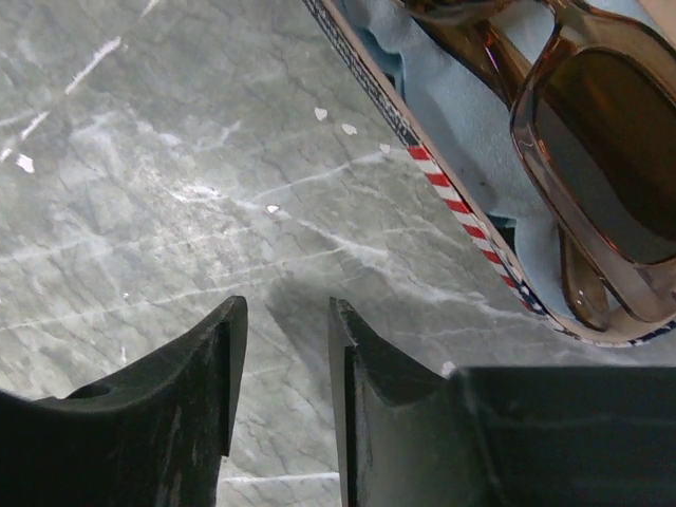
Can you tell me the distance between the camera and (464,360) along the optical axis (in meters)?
0.153

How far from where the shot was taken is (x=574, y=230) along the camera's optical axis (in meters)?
0.108

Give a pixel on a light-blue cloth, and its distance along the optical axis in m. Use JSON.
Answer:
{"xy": [472, 116], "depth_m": 0.108}

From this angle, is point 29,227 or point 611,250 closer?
point 611,250

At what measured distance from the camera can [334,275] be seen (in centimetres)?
15.7

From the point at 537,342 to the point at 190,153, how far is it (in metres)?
0.132

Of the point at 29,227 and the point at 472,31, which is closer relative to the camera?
the point at 472,31

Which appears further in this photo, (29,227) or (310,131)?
(29,227)

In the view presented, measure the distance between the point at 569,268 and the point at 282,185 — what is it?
90mm

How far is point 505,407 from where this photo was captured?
0.033 meters

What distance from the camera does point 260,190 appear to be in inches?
6.21

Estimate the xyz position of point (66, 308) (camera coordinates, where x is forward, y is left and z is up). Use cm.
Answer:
(17.9, 11.1, -2.3)

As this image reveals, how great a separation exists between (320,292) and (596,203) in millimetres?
86

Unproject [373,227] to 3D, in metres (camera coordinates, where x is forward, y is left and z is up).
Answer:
(0.152, -0.011, 0.009)

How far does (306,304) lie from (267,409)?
1.70 inches

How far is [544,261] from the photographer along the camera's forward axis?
0.112 meters

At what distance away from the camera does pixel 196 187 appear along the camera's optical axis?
0.162 meters

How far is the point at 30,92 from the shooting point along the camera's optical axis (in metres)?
0.169
